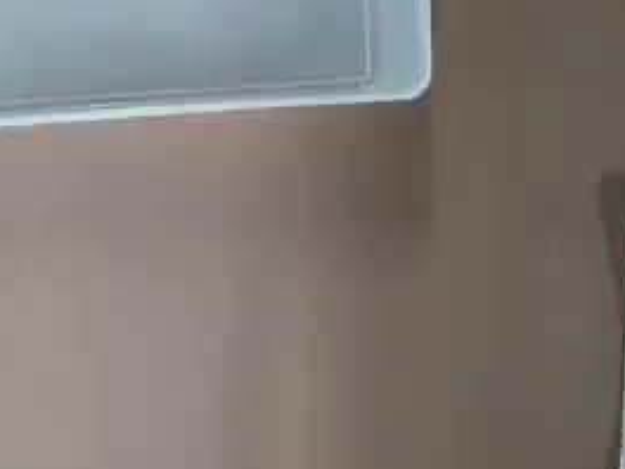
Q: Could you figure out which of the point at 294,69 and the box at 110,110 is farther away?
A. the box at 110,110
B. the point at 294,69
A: B
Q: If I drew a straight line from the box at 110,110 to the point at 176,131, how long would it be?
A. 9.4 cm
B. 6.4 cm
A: A
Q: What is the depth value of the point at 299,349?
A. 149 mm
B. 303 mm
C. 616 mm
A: C
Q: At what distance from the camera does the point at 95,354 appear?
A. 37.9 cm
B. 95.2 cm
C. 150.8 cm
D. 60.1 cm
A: D
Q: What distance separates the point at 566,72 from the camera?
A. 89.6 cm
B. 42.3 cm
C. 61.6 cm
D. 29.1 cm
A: C
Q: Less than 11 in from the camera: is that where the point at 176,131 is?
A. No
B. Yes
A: A
